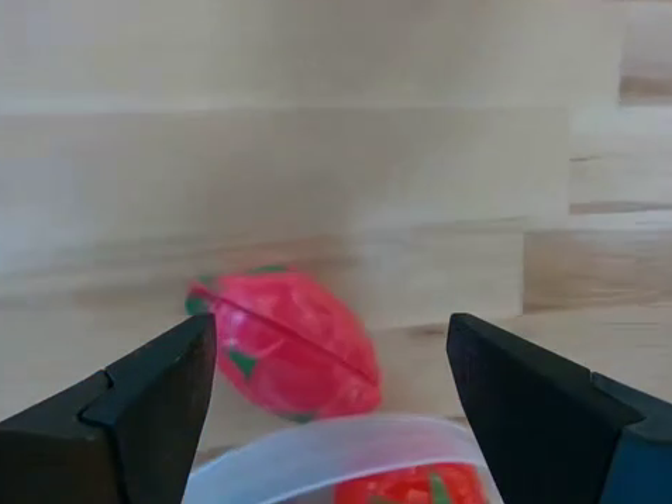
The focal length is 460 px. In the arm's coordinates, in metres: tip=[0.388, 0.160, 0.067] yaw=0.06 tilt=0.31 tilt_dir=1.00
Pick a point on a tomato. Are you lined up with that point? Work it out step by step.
Tomato: at (433, 484)
Going straight down, the gripper lands at: (306, 302)
Gap right in the picture ≈ 0.042 m
Gap up in the picture ≈ -0.064 m
Picture right, in the arm's axes = (cos(yaw), sin(yaw)) = (cos(0.06), sin(0.06)) = (0.998, 0.060)
Picture up, in the arm's axes = (-sin(yaw), cos(yaw)) = (-0.060, 0.998)
Move = gap right × picture right + gap up × picture up = 0.042 × (0.998, 0.060) + (-0.064) × (-0.060, 0.998) = (0.046, -0.061) m
New position = tip + move = (0.388, 0.160) + (0.046, -0.061) = (0.434, 0.099) m
Length of the move = √(0.046² + (-0.061)²) = 0.076 m
Lined up (within 0.02 m)? 0.076 ≥ 0.02, so no
